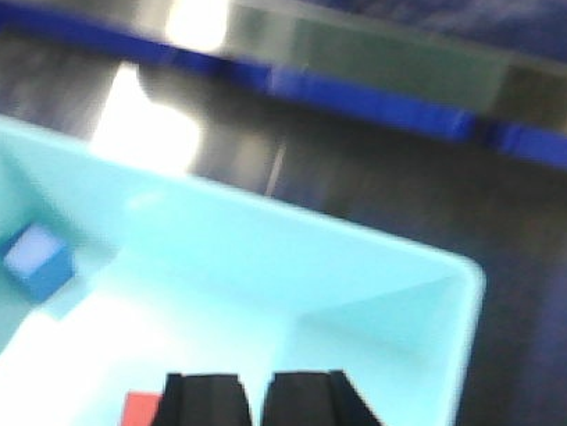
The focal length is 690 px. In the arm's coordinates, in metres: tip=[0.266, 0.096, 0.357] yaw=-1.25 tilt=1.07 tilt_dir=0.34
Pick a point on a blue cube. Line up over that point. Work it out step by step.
Blue cube: at (35, 261)
Where the gripper would land: (252, 404)
Offset right in the picture ≈ -0.144 m
Offset up in the picture ≈ 0.224 m
Picture right, in the arm's axes = (cos(yaw), sin(yaw)) = (cos(-1.25), sin(-1.25)) = (0.315, -0.949)
Picture up, in the arm's axes = (-sin(yaw), cos(yaw)) = (0.949, 0.315)
Move = offset right * picture right + offset up * picture up = -0.144 * (0.315, -0.949) + 0.224 * (0.949, 0.315) = (0.167, 0.207) m
Goal = tip + move = (0.266, 0.096) + (0.167, 0.207) = (0.433, 0.303) m
Distance to move = sqrt(0.167^2 + 0.207^2) = 0.266 m
Lined up before the move (within 0.02 m)? 0.266 >= 0.02, so no
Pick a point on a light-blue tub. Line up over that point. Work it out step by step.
Light-blue tub: at (420, 269)
Where the gripper would land: (252, 404)
Offset right in the picture ≈ 0.093 m
Offset up in the picture ≈ 0.177 m
Picture right, in the arm's axes = (cos(yaw), sin(yaw)) = (cos(-1.25), sin(-1.25)) = (0.315, -0.949)
Picture up, in the arm's axes = (-sin(yaw), cos(yaw)) = (0.949, 0.315)
Move = offset right * picture right + offset up * picture up = 0.093 * (0.315, -0.949) + 0.177 * (0.949, 0.315) = (0.197, -0.033) m
Goal = tip + move = (0.266, 0.096) + (0.197, -0.033) = (0.463, 0.063) m
Distance to move = sqrt(0.197^2 + (-0.033)^2) = 0.200 m
Lined up before the move (within 0.02 m)? 0.200 >= 0.02, so no
